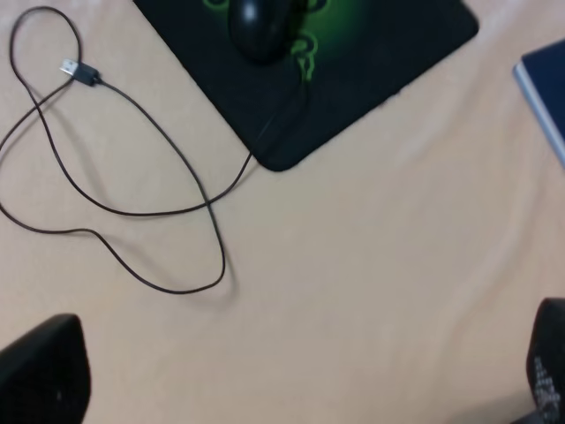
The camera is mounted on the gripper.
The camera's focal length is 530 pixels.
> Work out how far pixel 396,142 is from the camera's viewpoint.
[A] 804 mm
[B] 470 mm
B
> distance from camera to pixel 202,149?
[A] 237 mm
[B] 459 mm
B
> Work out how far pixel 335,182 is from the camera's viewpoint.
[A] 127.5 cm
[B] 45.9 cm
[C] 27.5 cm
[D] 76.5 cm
B
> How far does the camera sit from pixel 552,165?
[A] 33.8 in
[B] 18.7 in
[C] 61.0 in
B
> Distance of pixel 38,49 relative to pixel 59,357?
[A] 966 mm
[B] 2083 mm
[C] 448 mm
C
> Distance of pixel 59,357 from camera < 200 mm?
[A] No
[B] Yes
B
